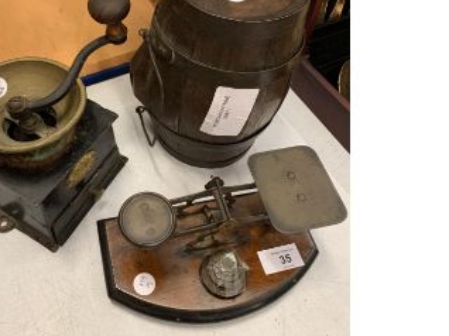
Question: What is the maximum extent of the balance scale near x=219, y=242, in mm?
Answer: Approximately 235 millimetres.

Question: Guess how far the balance scale near x=219, y=242 is from the lens. In mm, please.
Answer: 664 millimetres from the camera.

Question: Please tell me the depth of the wooden barrel near x=220, y=47 as seen from the camera. In mm, please.
Answer: 600 millimetres.

Question: What distance separates the brass grinder bowl near x=28, y=86 from the camera, in mm?
Answer: Estimated at 657 millimetres.

